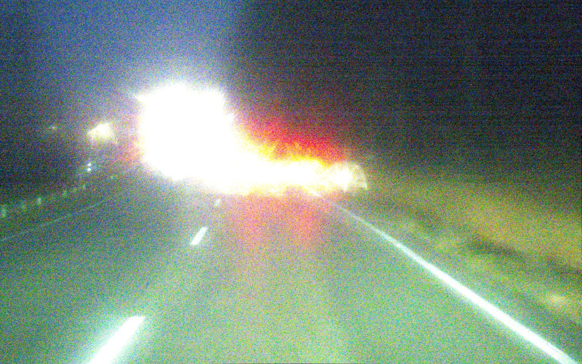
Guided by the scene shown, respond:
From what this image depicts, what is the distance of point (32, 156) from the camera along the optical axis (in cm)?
4099

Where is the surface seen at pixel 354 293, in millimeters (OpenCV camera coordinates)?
(718, 1259, 11404)

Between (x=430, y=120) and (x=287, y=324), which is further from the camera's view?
(x=430, y=120)

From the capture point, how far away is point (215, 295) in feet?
38.3

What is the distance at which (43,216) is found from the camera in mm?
23359

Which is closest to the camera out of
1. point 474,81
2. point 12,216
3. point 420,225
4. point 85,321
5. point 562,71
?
point 85,321

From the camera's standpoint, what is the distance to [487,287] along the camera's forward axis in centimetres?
1201

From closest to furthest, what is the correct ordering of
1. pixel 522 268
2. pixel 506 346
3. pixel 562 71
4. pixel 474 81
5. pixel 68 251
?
pixel 506 346 → pixel 522 268 → pixel 68 251 → pixel 562 71 → pixel 474 81

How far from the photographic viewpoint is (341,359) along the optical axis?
25.8ft

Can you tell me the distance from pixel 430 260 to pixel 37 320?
7.71 m

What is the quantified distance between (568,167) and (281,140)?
8375mm

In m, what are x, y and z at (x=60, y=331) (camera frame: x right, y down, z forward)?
(-1.97, 1.31, 8.94)

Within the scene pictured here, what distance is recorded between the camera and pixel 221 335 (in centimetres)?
889

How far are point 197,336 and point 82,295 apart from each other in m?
2.84

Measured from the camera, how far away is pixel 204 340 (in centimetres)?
867

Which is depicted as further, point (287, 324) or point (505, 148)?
point (505, 148)

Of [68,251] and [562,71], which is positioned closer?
[68,251]

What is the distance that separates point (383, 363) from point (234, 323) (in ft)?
7.04

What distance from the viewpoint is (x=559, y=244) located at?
15286 millimetres

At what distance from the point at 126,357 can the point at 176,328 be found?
40.5 inches

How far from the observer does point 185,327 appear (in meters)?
9.27

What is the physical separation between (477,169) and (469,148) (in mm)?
1172

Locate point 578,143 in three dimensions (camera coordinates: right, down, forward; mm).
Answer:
(8384, -988, 30075)
